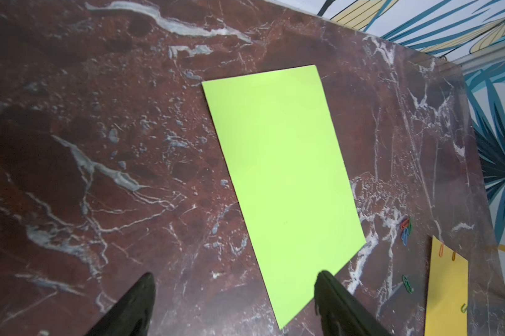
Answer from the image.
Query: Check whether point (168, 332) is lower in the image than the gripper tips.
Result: Yes.
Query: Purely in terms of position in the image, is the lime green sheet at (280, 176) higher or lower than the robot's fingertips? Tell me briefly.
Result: In the image, the lime green sheet at (280, 176) appears higher than the robot's fingertips.
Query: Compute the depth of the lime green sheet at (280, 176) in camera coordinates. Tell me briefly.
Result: Close to 0.203 metres.
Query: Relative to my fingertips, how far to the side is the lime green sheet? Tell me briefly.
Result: Approximately 0.043 metres right.
